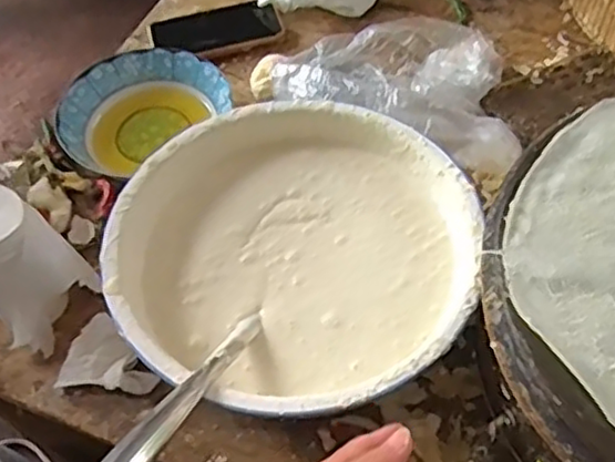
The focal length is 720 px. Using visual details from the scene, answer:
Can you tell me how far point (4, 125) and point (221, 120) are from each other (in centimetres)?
92.8

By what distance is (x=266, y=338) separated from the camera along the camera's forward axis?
554 mm

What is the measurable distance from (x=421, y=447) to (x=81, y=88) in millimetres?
492

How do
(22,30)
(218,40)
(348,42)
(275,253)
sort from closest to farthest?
(275,253), (348,42), (218,40), (22,30)

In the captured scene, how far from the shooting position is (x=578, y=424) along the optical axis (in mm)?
418

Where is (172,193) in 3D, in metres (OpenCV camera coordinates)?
(-0.114, -0.032, 0.622)

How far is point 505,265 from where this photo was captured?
48.3cm

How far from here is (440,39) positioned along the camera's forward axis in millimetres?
759

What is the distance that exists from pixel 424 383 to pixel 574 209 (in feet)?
0.62

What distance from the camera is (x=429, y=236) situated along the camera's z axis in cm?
59.7

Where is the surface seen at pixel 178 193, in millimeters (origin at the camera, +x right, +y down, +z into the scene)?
(-109, -32, 624)

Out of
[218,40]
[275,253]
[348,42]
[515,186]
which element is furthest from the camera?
[218,40]

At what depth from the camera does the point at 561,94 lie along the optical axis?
73.7cm

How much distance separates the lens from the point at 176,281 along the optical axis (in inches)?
22.85

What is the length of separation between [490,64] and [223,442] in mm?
455

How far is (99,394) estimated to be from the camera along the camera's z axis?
0.60m

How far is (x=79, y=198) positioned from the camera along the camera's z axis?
0.71 meters

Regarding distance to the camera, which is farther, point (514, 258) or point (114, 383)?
point (114, 383)

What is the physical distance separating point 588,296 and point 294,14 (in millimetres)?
541

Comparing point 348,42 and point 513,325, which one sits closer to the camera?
point 513,325

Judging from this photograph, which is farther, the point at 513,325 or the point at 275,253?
the point at 275,253

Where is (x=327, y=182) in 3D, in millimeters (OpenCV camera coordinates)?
(18, -43, 637)

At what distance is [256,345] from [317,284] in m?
0.07
